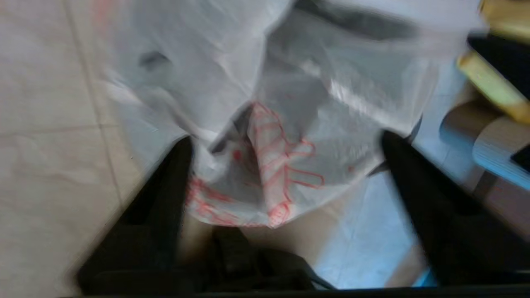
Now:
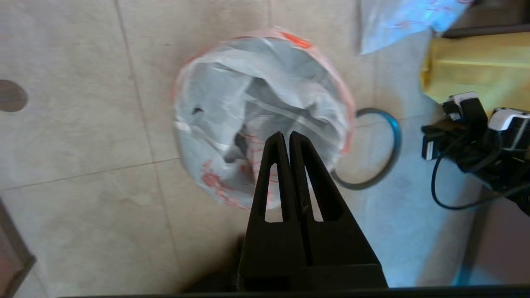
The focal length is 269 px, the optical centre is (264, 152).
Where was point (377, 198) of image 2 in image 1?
[376, 186]
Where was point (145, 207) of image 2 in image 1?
[88, 187]
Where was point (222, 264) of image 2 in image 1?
[190, 254]
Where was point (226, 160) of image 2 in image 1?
[212, 151]
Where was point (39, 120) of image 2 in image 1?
out of view
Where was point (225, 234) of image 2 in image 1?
[198, 220]
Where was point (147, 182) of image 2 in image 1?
[90, 153]
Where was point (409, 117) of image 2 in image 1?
[436, 95]
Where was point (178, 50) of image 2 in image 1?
out of view
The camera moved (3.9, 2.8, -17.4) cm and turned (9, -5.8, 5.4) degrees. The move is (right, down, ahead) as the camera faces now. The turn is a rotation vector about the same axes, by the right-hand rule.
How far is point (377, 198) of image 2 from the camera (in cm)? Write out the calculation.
Same point in image 1: (376, 186)
Lens distortion: small
With the camera's turn undone = (376, 186) rotated by (-9, 5.8, -5.4) degrees = (419, 220)
Disparity in x = 419 − 377 = 42 px
Pixels from centre = 419 − 264 = 155 px
Depth = (focal length × move right − pixels from centre × move ahead) / disparity = (269 × 3.9 − 155 × (-17.4)) / 42 = (1049.1 − (-2697)) / 42 = 3746.1 / 42 = 89.2 cm
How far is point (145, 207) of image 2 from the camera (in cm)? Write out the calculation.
Same point in image 1: (88, 187)
Lens distortion: small
With the camera's turn undone = (88, 187) rotated by (-9, 5.8, -5.4) degrees = (125, 243)
Disparity in y = 243 − 207 = 36 px
Pixels from centre = 243 − 152 = 91 px
Depth = (focal length × move down − pixels from centre × move ahead) / disparity = (269 × 2.8 − 91 × (-17.4)) / 36 = (753.2 − (-1583.4)) / 36 = 2336.6 / 36 = 64.9 cm
